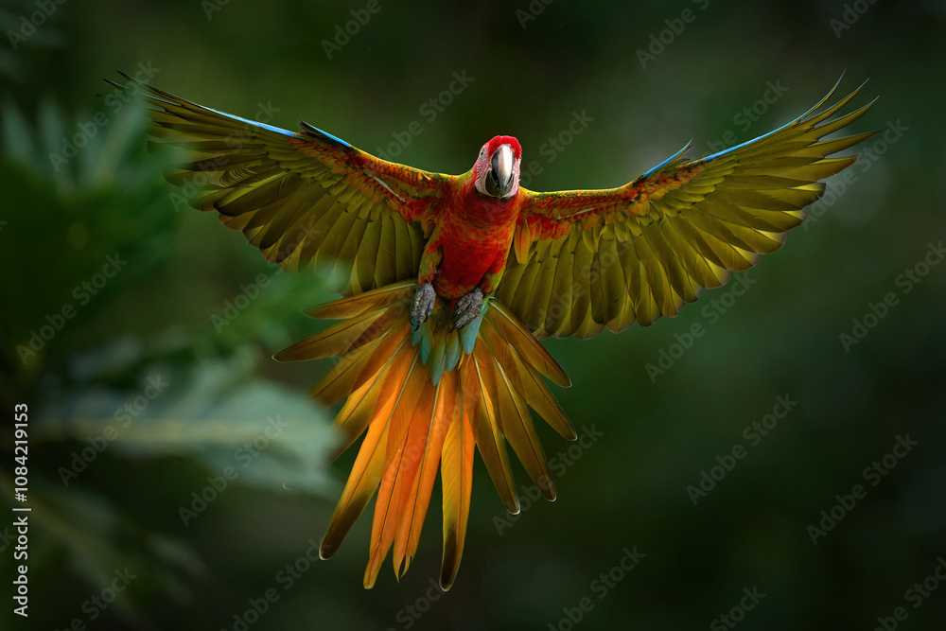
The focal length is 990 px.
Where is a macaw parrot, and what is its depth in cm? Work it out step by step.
Position in the image: (478, 286)
Edges: (279, 354), (852, 161)
Apparent size = sqrt((852 - 279)**2 + (354 - 161)**2) = 605 px
True size ~ 82.0 cm
Distance from the camera = focal length * true size / apparent size = 990 * 82.0 / 605 = 134.2 cm
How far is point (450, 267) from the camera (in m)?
1.329
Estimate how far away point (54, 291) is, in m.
0.821
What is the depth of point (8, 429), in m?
0.839
